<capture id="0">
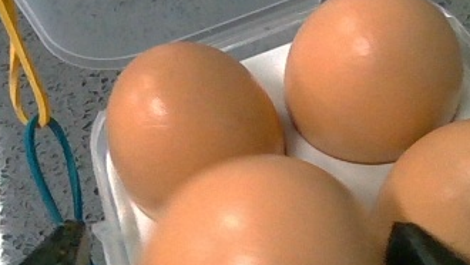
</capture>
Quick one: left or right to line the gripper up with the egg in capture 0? right
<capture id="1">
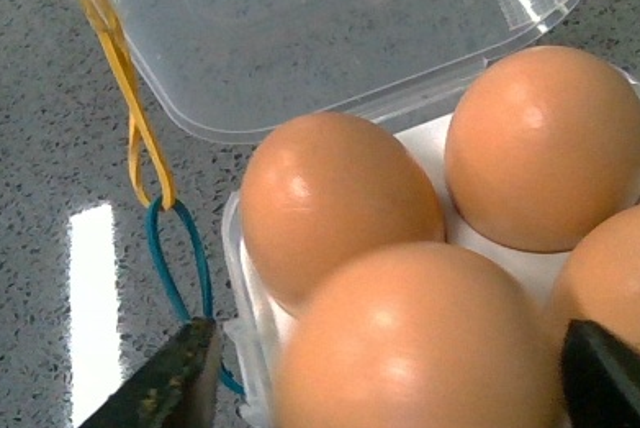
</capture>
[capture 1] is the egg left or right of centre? right
